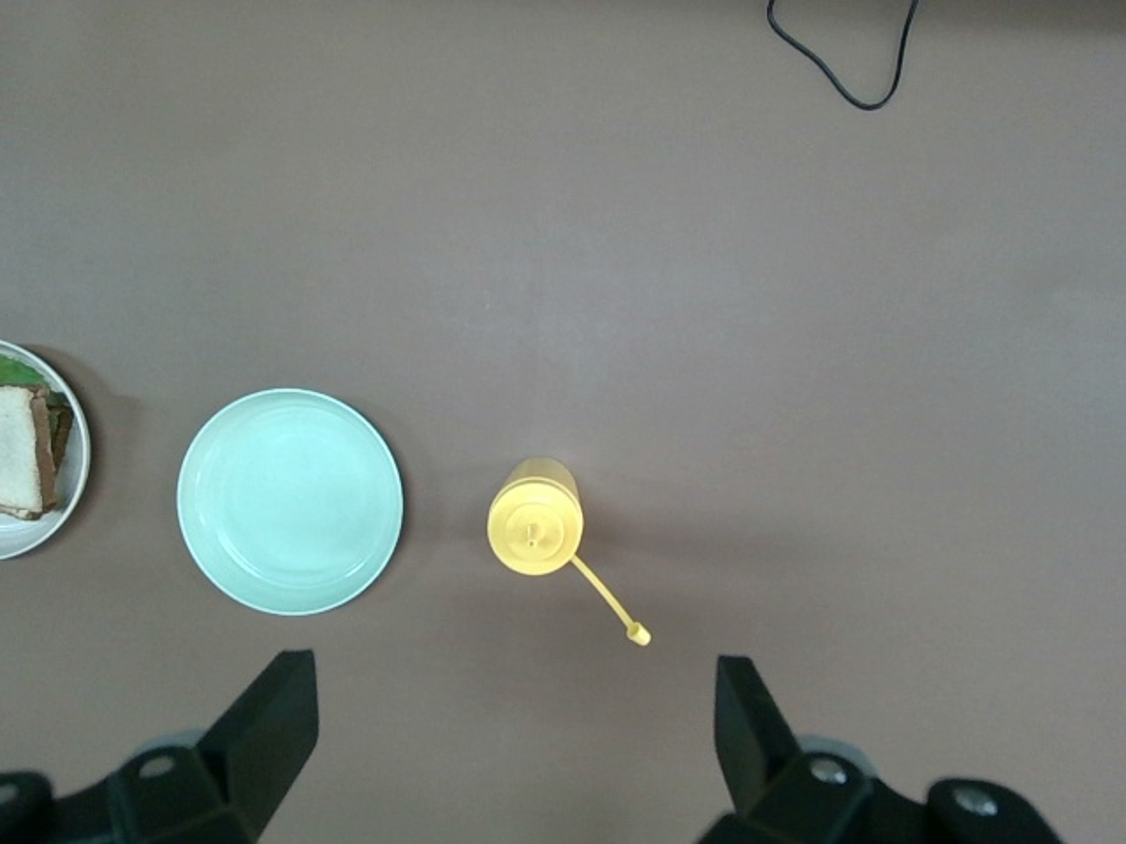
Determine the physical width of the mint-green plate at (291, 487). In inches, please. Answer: About 7.7 inches.
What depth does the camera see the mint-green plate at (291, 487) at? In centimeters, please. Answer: The depth is 60.6 centimeters.
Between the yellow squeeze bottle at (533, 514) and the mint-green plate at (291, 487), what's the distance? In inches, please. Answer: Around 11.0 inches.
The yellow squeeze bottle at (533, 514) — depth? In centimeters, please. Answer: Looks like 43.9 centimeters.
